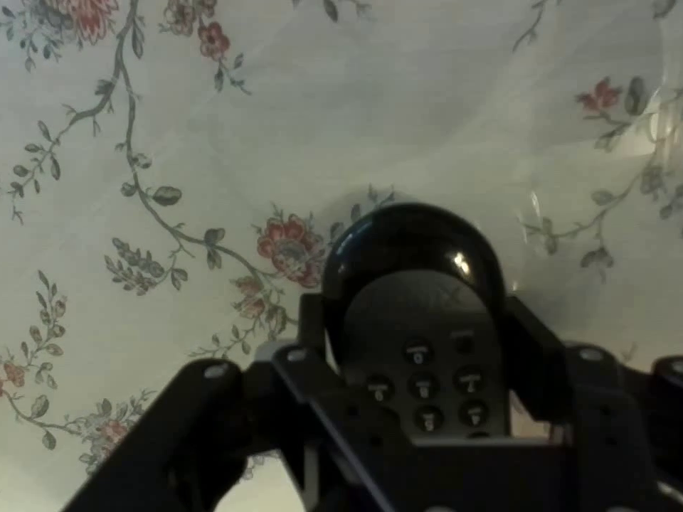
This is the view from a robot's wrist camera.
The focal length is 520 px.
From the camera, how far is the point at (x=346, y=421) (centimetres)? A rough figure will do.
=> 9 centimetres
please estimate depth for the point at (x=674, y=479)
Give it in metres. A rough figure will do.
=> 0.12 metres
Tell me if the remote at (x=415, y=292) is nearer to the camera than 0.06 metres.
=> no
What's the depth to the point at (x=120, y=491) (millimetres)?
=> 80 millimetres
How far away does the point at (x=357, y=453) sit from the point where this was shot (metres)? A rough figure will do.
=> 0.08 metres
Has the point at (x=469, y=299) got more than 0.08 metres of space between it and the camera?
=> yes
